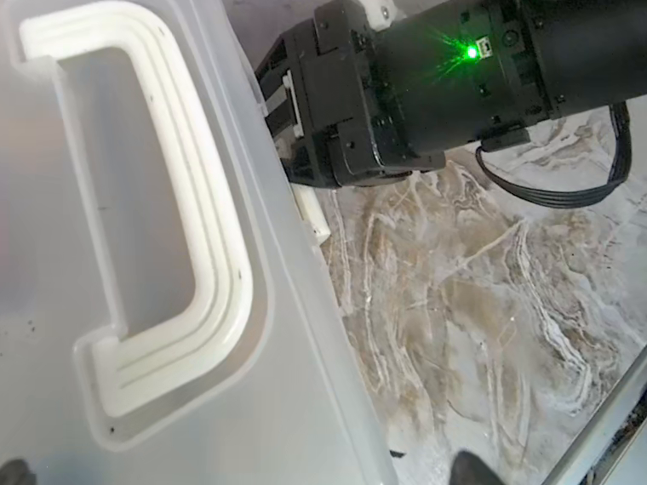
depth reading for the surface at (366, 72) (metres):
0.223
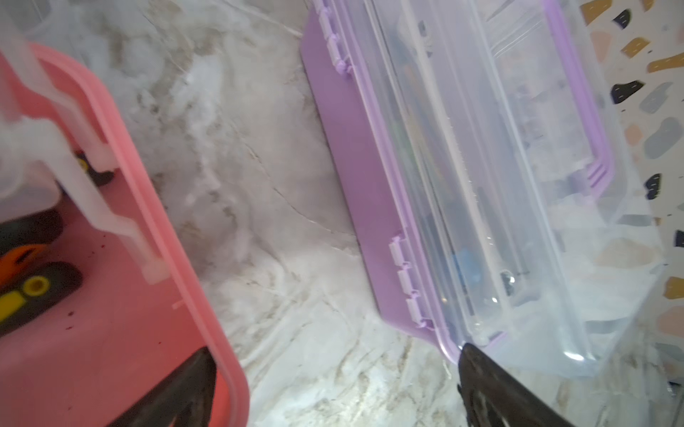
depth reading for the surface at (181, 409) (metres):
0.074
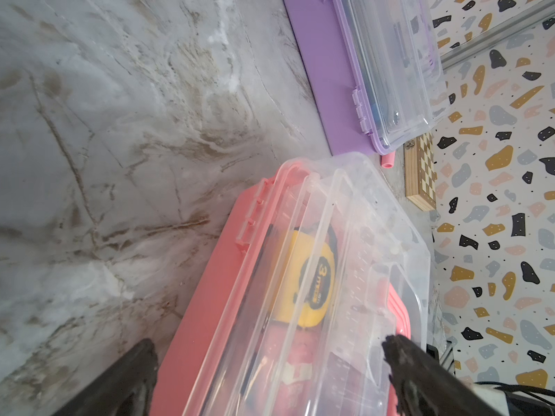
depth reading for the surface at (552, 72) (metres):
0.562
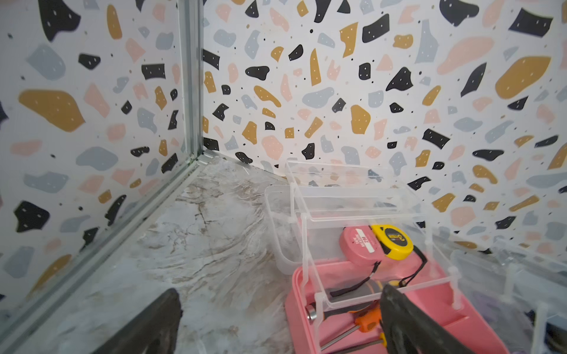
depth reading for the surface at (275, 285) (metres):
0.313
